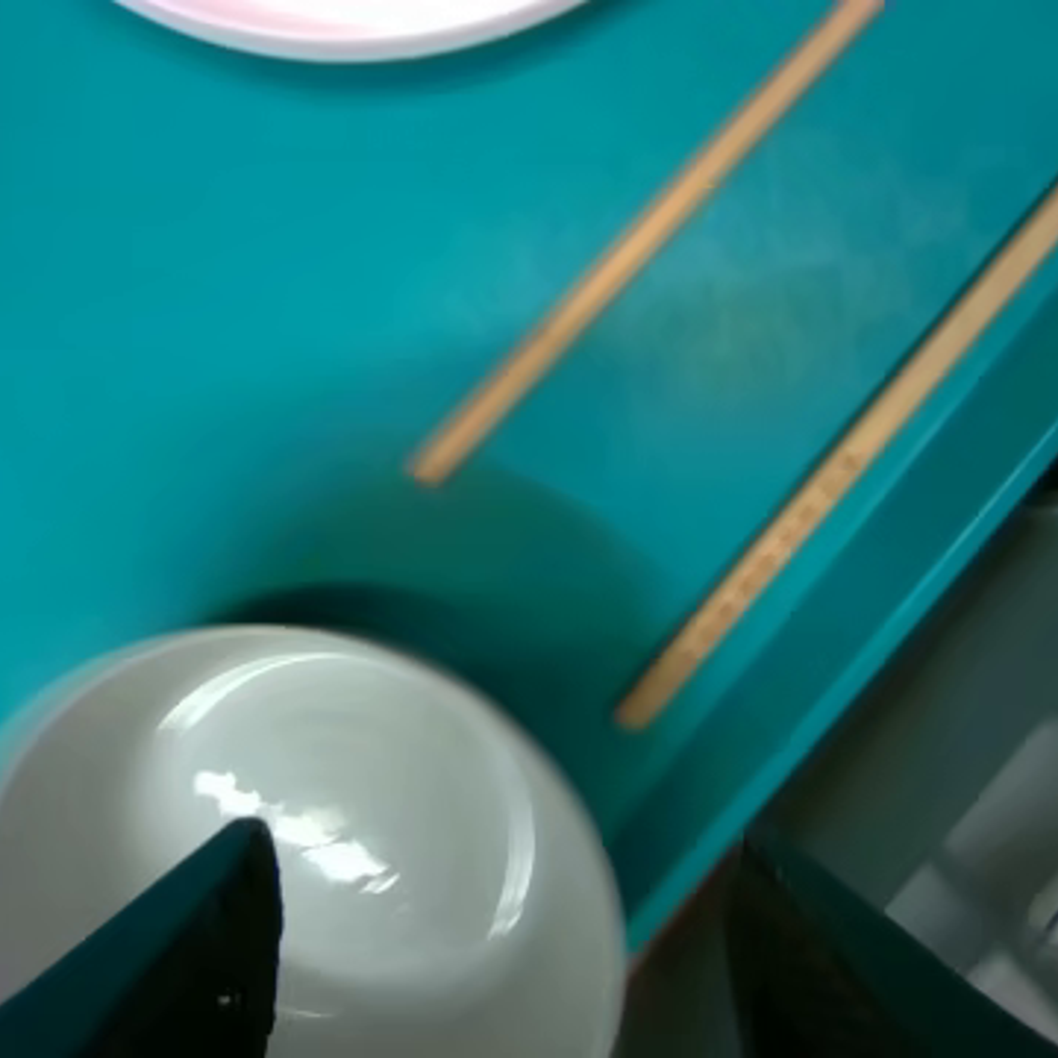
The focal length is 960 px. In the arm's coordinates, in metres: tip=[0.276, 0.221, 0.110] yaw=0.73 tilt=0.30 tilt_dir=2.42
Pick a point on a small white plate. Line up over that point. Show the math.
Small white plate: pixel (454, 944)
Going straight down, the gripper lands at: (521, 621)
Error right in the image ~ -0.014 m
Error up in the image ~ -0.072 m
Image right, in the arm's axes = (cos(yaw), sin(yaw)) = (cos(0.73), sin(0.73)) = (0.745, 0.667)
Image up, in the arm's axes = (-sin(yaw), cos(yaw)) = (-0.667, 0.745)
Move = error right * image right + error up * image up = -0.014 * (0.745, 0.667) + (-0.072) * (-0.667, 0.745) = (0.038, -0.063) m
Goal = tip + move = (0.276, 0.221) + (0.038, -0.063) = (0.314, 0.158) m
Distance to move = sqrt(0.038**2 + (-0.063)**2) = 0.074 m
Lined up to begin with (within 0.02 m)? 0.074 >= 0.02, so no
